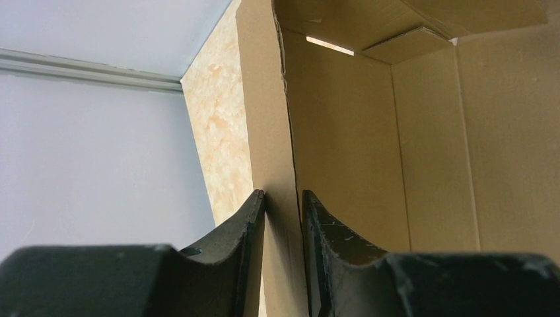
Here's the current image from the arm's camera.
Give me the range from the camera to the box at (429, 132).
~25.8 cm
Determine whether the surface at (343, 14) or the surface at (86, 216) is closer to the camera.
the surface at (343, 14)
Determine whether the surface at (242, 199) is located at a distance greater than 20 cm from the camera. Answer yes or no.
yes
distance from camera to the surface at (532, 246)?
~21.3 cm
The surface at (105, 156) — depth?
~53.2 cm
Depth of the surface at (373, 116) from the viewer?
~24.7 cm
